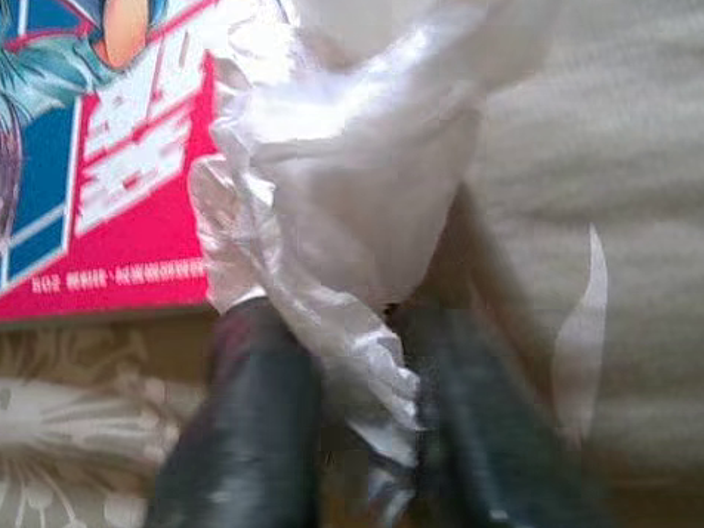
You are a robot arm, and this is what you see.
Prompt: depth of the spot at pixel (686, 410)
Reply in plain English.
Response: Its depth is about 0.12 metres.

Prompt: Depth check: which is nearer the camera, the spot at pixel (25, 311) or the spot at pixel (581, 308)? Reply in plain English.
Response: Looks like the spot at pixel (581, 308).

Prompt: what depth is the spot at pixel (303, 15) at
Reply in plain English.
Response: The camera is 0.12 metres from the spot at pixel (303, 15).

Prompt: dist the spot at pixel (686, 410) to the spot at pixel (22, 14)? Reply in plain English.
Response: Somewhere around 0.19 metres.

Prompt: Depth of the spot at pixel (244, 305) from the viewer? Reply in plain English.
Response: It's roughly 0.10 metres from the lens.

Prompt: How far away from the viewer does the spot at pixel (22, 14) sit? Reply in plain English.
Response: 0.16 metres, roughly.

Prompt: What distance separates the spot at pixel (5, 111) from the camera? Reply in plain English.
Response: 0.16 metres, roughly.

